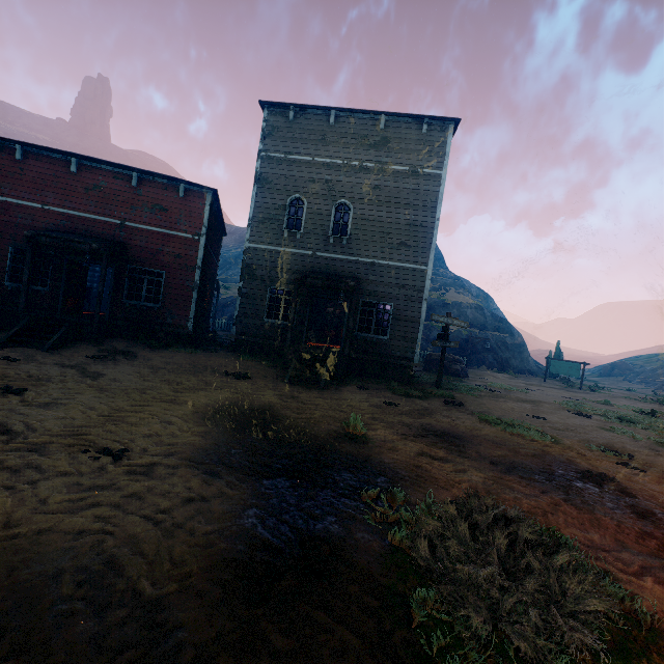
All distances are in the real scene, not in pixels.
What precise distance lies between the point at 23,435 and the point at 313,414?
4.77m

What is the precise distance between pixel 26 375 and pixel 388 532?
26.6 feet

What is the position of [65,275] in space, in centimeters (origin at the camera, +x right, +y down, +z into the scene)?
(-1045, -222, 1303)

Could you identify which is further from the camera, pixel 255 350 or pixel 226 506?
pixel 255 350

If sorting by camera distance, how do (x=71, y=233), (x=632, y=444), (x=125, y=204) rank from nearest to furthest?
(x=632, y=444) < (x=71, y=233) < (x=125, y=204)

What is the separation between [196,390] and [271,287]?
286 inches

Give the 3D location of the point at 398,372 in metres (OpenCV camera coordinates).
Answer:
(2.83, 1.73, 14.04)

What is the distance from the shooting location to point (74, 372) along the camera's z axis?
314 inches

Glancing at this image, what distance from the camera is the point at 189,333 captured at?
561 inches

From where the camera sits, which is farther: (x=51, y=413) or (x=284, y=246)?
(x=284, y=246)

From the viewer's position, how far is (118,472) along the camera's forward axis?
12.1 ft

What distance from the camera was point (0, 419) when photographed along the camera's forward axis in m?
4.60

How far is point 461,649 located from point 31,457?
14.9ft

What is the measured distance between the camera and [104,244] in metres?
12.0

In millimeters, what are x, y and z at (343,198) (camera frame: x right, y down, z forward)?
(508, -5681, 14148)

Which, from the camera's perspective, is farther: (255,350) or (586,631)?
(255,350)

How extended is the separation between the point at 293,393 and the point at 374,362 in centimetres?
571

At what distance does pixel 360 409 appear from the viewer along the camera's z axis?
8648 mm

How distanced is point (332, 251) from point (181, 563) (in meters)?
12.8

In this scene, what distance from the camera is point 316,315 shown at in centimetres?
2095

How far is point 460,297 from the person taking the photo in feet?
131

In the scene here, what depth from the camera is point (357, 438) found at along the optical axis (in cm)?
621

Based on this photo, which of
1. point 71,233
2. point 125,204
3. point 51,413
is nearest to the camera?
point 51,413
